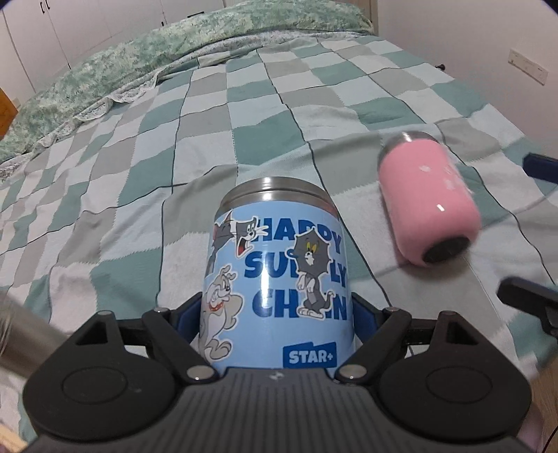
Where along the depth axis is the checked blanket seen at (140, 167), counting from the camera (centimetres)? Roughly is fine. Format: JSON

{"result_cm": 39}

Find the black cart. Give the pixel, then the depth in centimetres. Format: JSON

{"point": null, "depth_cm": null}

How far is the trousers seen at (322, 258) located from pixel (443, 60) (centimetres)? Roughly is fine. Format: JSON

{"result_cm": null}

